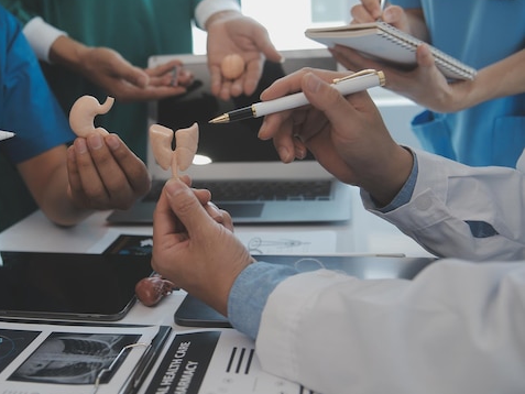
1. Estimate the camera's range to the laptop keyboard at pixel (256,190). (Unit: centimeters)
around 119.7 cm
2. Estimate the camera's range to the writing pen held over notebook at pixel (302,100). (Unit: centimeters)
around 83.7 cm
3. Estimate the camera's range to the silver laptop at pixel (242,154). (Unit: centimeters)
around 123.8 cm
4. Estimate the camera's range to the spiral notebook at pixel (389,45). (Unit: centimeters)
around 100.2 cm
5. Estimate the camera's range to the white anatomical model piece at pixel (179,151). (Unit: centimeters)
around 84.7 cm
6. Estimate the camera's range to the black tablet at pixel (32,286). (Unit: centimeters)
around 90.5 cm
